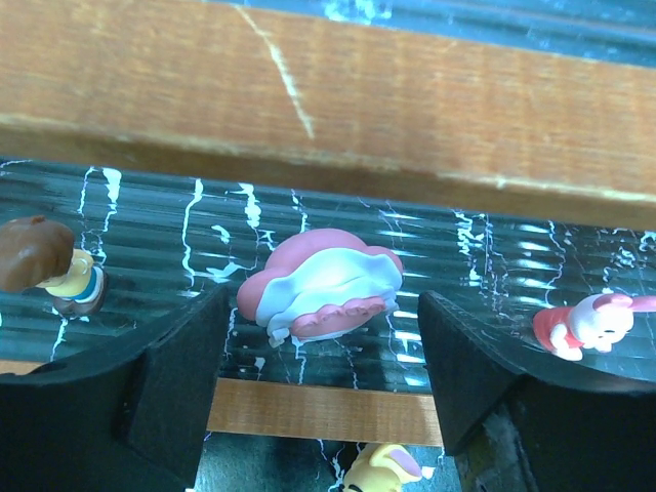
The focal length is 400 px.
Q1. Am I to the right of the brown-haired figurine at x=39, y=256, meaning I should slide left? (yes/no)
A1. yes

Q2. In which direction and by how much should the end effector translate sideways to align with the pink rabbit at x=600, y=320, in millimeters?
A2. right 103

